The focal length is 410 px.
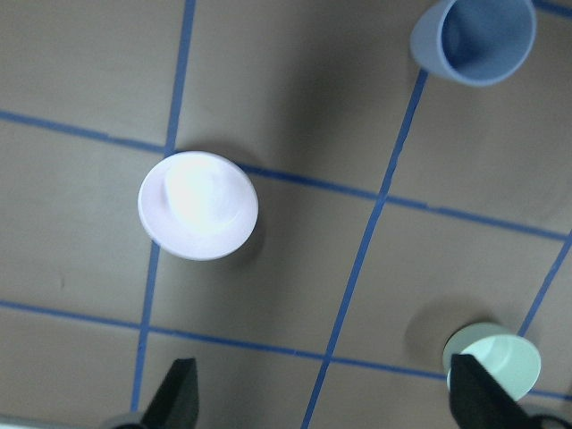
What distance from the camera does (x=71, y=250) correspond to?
0.52 metres

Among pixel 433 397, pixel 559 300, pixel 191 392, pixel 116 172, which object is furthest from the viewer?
pixel 433 397

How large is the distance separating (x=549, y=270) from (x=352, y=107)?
0.35 meters

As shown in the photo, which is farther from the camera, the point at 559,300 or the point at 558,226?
the point at 559,300

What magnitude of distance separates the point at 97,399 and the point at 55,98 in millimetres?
434

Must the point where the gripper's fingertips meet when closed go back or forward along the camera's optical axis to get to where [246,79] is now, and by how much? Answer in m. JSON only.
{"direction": "forward", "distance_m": 0.283}

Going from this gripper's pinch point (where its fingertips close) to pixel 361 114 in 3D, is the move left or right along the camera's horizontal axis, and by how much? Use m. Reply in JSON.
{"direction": "right", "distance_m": 0.070}

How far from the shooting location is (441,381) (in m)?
0.61

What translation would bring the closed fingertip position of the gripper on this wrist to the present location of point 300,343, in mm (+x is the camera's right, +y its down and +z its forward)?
(3, 125, 423)

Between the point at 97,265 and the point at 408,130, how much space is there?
0.42 meters

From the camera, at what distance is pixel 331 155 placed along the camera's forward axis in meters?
0.49

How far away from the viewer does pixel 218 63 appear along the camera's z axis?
0.44m

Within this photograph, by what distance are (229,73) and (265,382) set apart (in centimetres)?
43.0

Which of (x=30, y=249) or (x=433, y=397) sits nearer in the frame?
(x=30, y=249)

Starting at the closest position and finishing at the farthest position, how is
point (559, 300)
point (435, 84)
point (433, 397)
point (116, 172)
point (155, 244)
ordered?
point (435, 84), point (116, 172), point (155, 244), point (559, 300), point (433, 397)

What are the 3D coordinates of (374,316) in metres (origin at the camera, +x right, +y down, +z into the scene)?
(0.117, 0.143, 0.574)

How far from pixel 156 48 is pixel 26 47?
139 mm

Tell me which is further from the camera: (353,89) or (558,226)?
(558,226)

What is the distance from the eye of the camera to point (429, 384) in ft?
2.02

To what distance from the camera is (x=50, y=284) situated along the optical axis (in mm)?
534

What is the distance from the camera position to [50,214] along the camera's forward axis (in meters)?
0.50

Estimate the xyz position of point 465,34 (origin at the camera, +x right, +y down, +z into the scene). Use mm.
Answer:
(178, -183, 420)

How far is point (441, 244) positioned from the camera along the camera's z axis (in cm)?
53.3

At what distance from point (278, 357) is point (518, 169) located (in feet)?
1.32

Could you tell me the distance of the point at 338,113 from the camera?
0.47m

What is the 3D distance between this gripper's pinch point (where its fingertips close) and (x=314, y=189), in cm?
35.0

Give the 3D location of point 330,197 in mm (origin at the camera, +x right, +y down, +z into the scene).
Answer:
(49, -19, 504)
